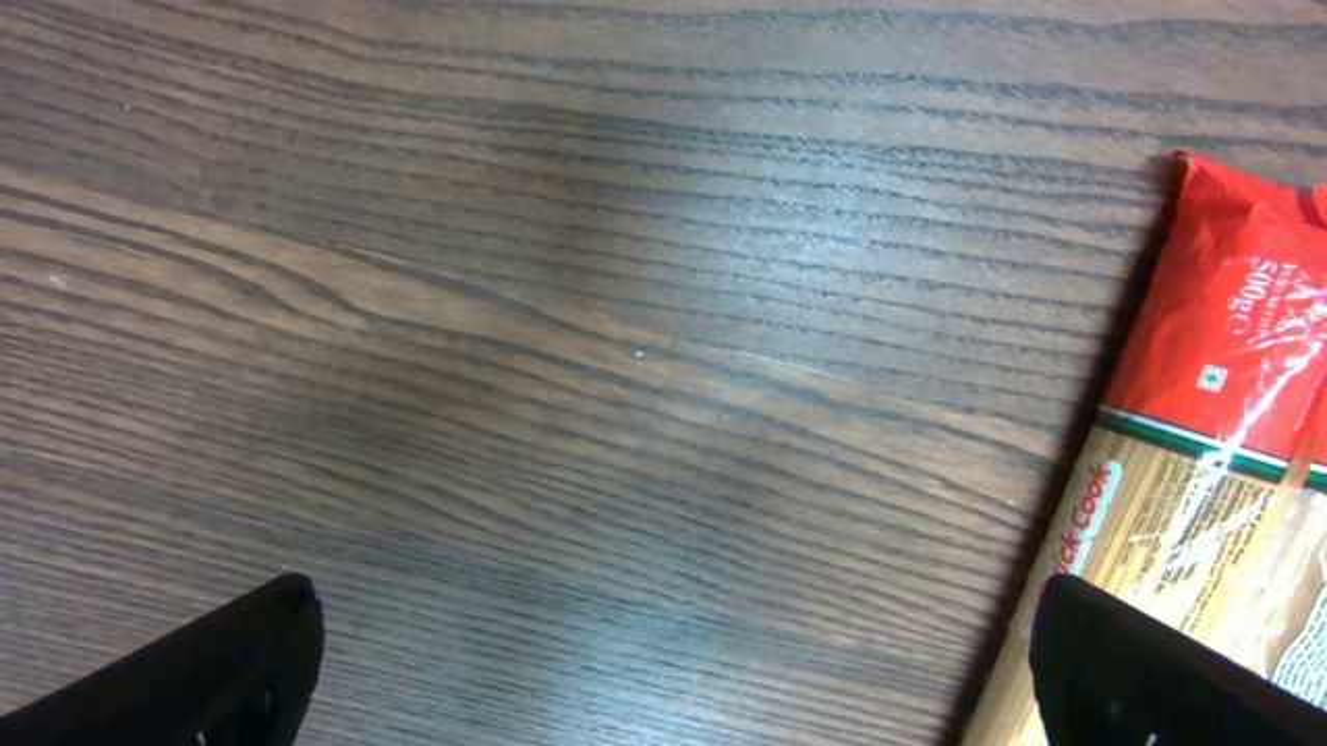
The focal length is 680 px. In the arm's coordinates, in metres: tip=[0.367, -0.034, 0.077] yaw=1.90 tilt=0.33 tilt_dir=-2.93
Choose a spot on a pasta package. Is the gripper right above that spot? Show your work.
Pasta package: pixel (1191, 519)
Going straight down, the gripper lands at: (650, 460)
Gap right in the image ≈ 0.134 m
Gap up in the image ≈ -0.010 m
Image right, in the arm's axes = (cos(yaw), sin(yaw)) = (cos(1.90), sin(1.90)) = (-0.323, 0.946)
Image up, in the arm's axes = (-sin(yaw), cos(yaw)) = (-0.946, -0.323)
Move = gap right × image right + gap up × image up = 0.134 × (-0.323, 0.946) + (-0.010) × (-0.946, -0.323) = (-0.034, 0.130) m
Goal = tip + move = (0.367, -0.034) + (-0.034, 0.130) = (0.333, 0.096) m
Length of the move = √((-0.034)² + 0.130²) = 0.134 m
Lined up (within 0.02 m)? 0.134 ≥ 0.02, so no
